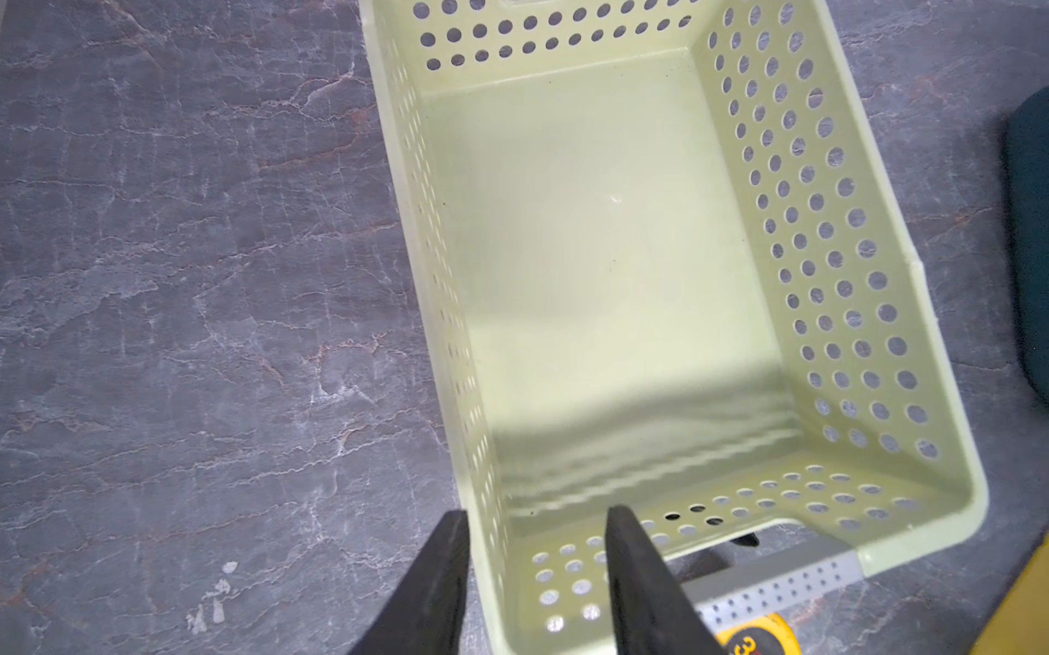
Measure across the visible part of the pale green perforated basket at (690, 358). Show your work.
True size ≈ 21.3 cm
Edge pixels: (427, 336), (907, 235)
Size in pixels = sqrt((907 - 427)^2 + (336 - 235)^2) = 491 px
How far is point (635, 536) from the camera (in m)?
0.081
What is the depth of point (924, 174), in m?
0.267
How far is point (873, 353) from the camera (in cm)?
18.3
